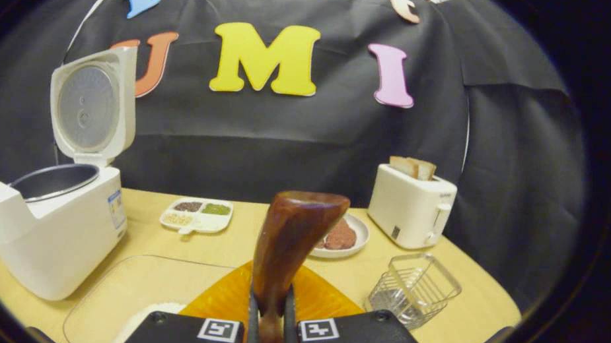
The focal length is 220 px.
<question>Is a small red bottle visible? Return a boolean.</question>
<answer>false</answer>
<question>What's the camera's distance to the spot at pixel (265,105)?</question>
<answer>0.645 metres</answer>
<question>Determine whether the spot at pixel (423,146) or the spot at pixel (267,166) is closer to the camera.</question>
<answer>the spot at pixel (267,166)</answer>
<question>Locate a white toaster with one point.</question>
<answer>(411,206)</answer>
